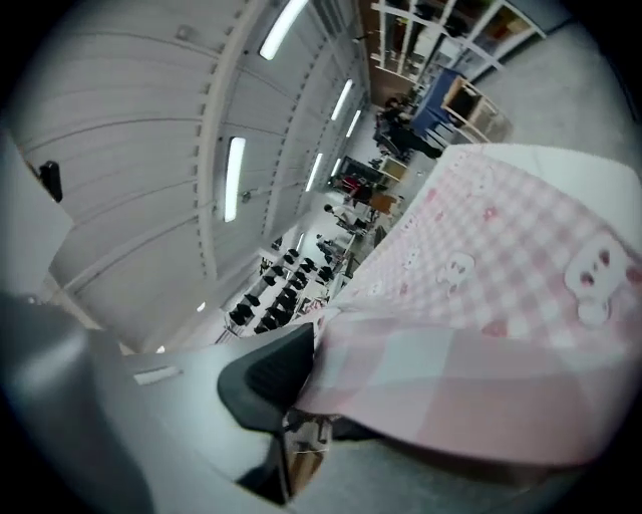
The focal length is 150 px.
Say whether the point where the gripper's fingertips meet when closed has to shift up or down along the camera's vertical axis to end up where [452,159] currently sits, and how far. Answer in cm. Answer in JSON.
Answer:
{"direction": "up", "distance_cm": 36.3}

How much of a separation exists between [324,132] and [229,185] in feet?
12.858

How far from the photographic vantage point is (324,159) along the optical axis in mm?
4960

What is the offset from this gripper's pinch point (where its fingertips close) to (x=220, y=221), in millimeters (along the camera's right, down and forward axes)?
(-1830, -612, 2264)

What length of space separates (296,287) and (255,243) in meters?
1.966

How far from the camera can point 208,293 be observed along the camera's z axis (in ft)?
8.186

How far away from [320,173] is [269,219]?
2656 mm

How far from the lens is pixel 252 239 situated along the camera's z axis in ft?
12.409

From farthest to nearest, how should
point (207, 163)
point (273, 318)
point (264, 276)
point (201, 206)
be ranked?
point (264, 276)
point (273, 318)
point (201, 206)
point (207, 163)

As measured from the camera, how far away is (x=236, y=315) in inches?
75.27

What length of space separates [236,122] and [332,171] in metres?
4.134

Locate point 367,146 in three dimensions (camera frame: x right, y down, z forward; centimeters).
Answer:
(159.2, -384.9, 470.8)

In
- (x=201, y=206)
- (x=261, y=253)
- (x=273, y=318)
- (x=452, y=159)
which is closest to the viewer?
(x=452, y=159)

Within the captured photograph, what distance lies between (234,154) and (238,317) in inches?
85.69

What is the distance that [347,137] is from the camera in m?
4.705

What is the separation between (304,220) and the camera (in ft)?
16.563

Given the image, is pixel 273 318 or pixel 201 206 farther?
pixel 273 318

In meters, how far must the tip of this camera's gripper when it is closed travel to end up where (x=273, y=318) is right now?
2.386

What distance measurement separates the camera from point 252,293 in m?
2.366

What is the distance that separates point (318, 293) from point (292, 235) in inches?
146.31

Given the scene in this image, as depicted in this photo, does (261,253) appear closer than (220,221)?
No

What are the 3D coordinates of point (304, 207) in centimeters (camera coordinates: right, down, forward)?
(-65.4, -156.5, 507.5)

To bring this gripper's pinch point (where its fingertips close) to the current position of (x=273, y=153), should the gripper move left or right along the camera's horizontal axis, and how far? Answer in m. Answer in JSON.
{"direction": "left", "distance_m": 1.016}

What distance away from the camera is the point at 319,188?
507.4cm

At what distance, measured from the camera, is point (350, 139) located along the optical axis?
472.9 centimetres

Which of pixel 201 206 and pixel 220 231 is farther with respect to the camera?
pixel 220 231

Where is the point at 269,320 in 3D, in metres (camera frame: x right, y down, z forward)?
(-0.795, 0.999, 2.050)
